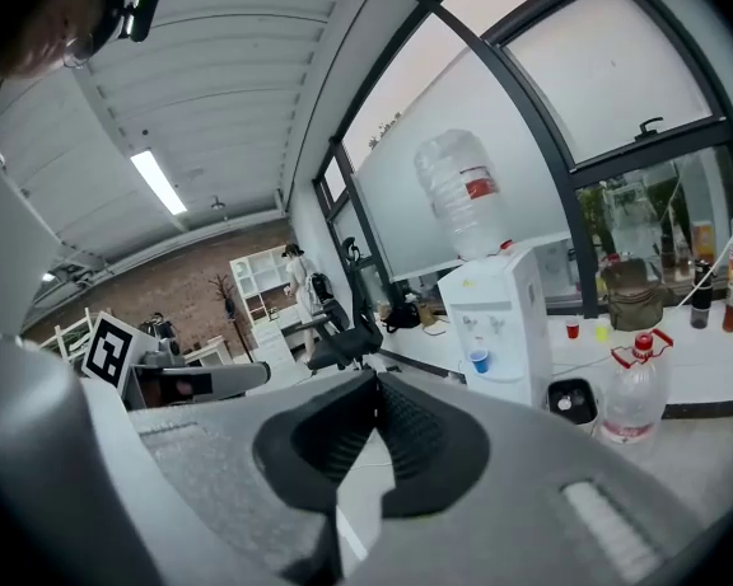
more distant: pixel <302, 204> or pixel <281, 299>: Pixel <281, 299>.
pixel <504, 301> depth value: 0.52 m.
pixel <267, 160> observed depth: 2.14 m.
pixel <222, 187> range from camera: 2.17 m.
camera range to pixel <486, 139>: 0.77 m.
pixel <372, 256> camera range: 2.06 m.
